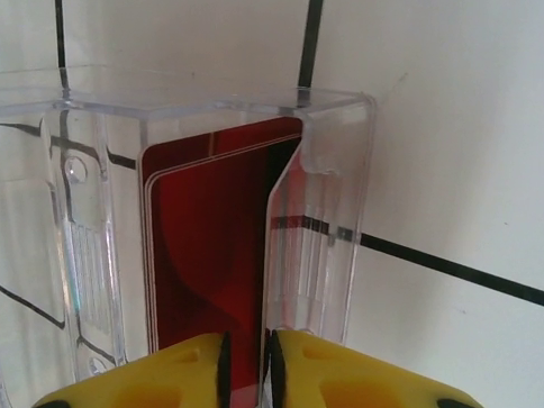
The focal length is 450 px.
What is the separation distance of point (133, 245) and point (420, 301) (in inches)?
4.29

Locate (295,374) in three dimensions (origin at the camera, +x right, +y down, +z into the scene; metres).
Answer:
(0.004, 0.027, 0.071)

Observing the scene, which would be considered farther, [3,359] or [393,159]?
[3,359]

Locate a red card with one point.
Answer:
[208,255]

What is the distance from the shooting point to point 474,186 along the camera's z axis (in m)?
0.110

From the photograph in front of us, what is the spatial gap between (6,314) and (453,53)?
26.0 cm

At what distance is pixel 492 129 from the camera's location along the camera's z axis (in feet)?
0.343

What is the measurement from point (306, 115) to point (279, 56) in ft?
0.085

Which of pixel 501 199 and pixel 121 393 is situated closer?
pixel 121 393

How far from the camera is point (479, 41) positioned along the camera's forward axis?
0.328ft

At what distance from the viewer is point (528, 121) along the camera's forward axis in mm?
101

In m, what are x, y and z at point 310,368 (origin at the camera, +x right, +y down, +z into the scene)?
(0.006, 0.027, 0.074)

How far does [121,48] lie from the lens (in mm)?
147

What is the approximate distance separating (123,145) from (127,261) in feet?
0.162

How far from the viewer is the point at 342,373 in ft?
0.237

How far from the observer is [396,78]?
0.110m

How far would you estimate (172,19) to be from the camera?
13.4 cm

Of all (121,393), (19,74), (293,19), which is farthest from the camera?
(19,74)
